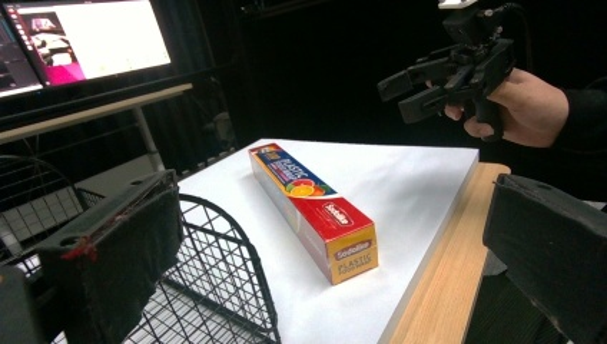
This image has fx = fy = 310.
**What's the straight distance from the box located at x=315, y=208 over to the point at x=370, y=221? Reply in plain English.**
I get 6.3 cm.

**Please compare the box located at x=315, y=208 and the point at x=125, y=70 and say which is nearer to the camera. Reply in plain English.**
The box located at x=315, y=208 is in front.

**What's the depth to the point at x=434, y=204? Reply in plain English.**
It's roughly 39.4 cm from the lens.

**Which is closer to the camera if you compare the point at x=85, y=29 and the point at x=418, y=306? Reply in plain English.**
The point at x=418, y=306, it seems.

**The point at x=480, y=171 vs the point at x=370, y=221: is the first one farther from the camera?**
Yes

